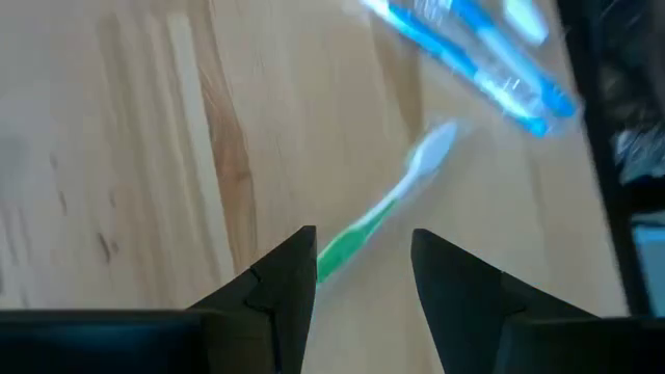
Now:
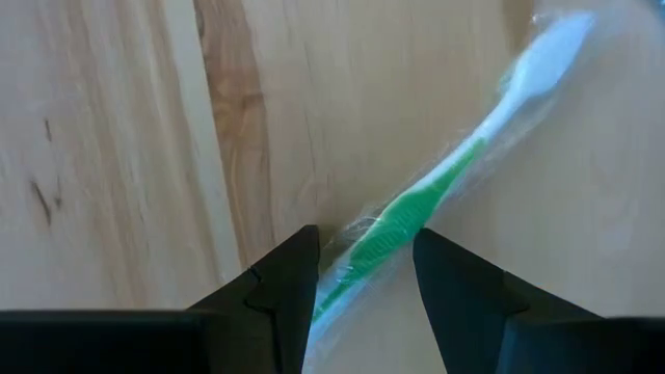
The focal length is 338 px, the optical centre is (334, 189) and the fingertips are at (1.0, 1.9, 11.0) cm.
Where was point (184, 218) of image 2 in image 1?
[198, 254]
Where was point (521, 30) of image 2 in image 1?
[416, 130]
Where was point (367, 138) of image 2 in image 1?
[318, 198]
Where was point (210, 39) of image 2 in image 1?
[217, 142]
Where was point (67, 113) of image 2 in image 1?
[124, 187]
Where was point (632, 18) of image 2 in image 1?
[484, 124]
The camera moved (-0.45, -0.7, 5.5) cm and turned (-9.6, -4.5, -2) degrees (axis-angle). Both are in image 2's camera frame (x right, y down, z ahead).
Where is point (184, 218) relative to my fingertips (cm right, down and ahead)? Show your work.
Match in image 1: (198, 254)
Lens distortion: small
With the camera's turn undone = (198, 254) rotated by (9.6, 4.5, 2) degrees = (229, 191)
Shift in x = 229 - 184 = 45 px
Pixels from centre = 229 - 334 = -105 px
Depth = (focal length * move right - pixels from centre * move ahead) / shift = (338 * (-0.45) - (-105) * 5.5) / 45 = (-152.1 - (-577.5)) / 45 = 425.4 / 45 = 9.5 cm
Right of the camera = (x - centre x) * depth / focal length = (184 - 334) * 9.5 / 338 = -4.2 cm
Down from the camera = (y - centre y) * depth / focal length = (218 - 189) * 9.5 / 338 = 0.8 cm
From the fingertips = (right, down, depth) - fingertips = (-4.2, 0.8, 9.5) - (1.0, 1.9, 11.0) = (-5.2, -1.1, -1.5) cm
Between the fingers? no
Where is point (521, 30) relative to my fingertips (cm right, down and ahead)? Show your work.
Match in image 1: (416, 130)
Lens distortion: small
With the camera's turn undone = (416, 130) rotated by (9.6, 4.5, 2) degrees = (452, 71)
Shift in x = 452 - 521 = -69 px
Pixels from centre = 452 - 334 = 118 px
Depth = (focal length * move right - pixels from centre * move ahead) / shift = (338 * (-0.45) - 118 * 5.5) / (-69) = (-152.1 - 649) / (-69) = -801.1 / (-69) = 11.6 cm
Right of the camera = (x - centre x) * depth / focal length = (521 - 334) * 11.6 / 338 = 6.4 cm
Down from the camera = (y - centre y) * depth / focal length = (30 - 189) * 11.6 / 338 = -5.5 cm
From the fingertips = (right, down, depth) - fingertips = (6.4, -5.5, 11.6) - (1.0, 1.9, 11.0) = (5.4, -7.4, 0.6) cm
Between the fingers? no
